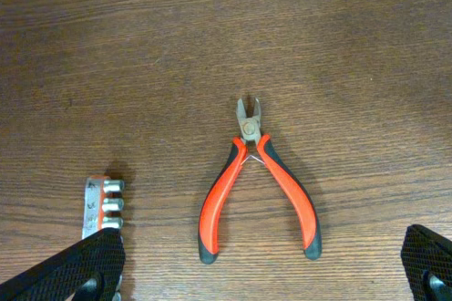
If the handle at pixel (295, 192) were slid sideways to the farther side edge of the photo, which edge would it reach, right or left?
left
Measuring sideways from the handle, which edge of the frame, left or right, could a ruler reach only in the longest distance?
left
